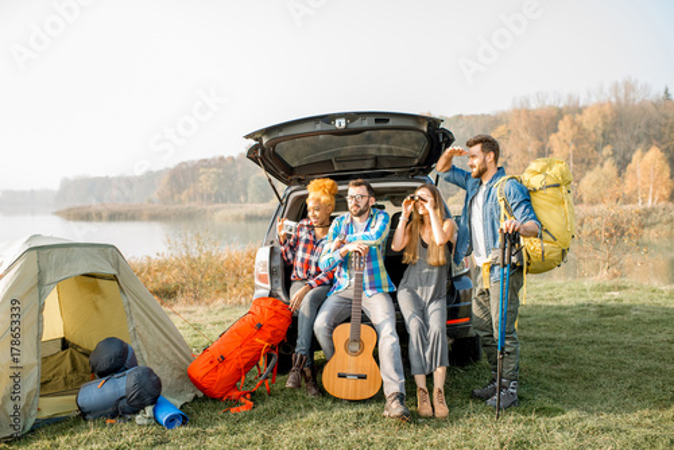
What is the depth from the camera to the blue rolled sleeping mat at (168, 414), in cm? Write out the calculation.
Opposite edges: (156, 400), (185, 424)
True span across the view ≈ 21.0 cm
Span in pixels = √((185 − 156)² + (424 − 400)²) = 38 px
Focal length ≈ 460 px
Distance = focal length × true span / span in pixels = 460 × 21.0 / 38 = 254.2 cm
